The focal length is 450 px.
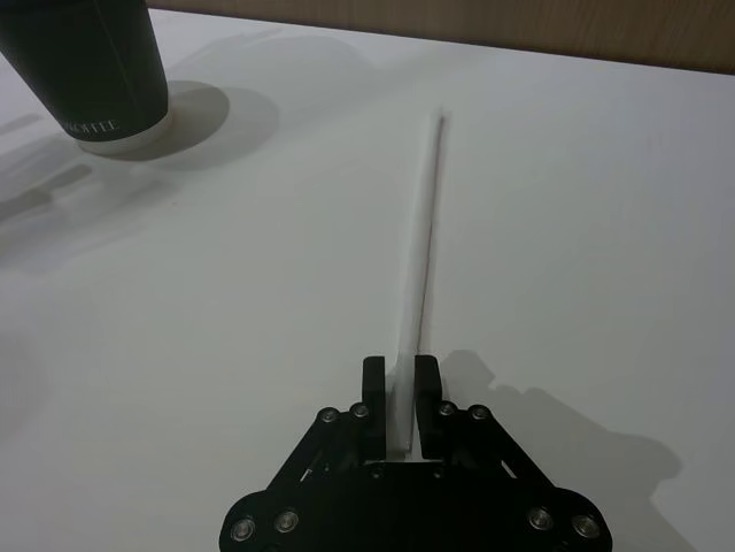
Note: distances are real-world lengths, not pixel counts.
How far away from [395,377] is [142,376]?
0.104 metres

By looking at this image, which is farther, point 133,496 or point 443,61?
point 443,61

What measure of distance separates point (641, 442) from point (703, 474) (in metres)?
0.020

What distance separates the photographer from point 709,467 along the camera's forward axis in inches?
6.19

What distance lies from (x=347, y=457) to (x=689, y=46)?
1.185ft

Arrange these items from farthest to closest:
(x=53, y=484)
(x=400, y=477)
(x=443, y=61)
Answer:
(x=443, y=61)
(x=53, y=484)
(x=400, y=477)

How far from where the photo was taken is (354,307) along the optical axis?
0.204 m

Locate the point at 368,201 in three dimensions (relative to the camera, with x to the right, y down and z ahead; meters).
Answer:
(-0.001, -0.041, 0.248)

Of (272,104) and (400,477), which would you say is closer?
(400,477)

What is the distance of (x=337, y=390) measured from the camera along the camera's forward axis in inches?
7.04

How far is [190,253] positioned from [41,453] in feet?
0.338

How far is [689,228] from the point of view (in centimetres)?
23.1

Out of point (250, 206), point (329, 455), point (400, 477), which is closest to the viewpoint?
point (400, 477)

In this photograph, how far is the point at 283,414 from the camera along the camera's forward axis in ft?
0.566

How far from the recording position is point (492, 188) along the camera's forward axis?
25.3cm

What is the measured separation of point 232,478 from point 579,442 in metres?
0.126

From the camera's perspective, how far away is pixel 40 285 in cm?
21.6

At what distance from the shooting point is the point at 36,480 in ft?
0.524

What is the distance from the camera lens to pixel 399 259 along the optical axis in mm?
222

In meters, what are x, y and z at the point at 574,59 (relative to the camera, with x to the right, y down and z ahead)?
(0.153, -0.161, 0.333)

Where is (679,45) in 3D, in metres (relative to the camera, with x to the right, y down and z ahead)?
(0.218, -0.162, 0.314)

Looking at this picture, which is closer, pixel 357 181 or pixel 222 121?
pixel 357 181

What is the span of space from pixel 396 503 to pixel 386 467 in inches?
0.42
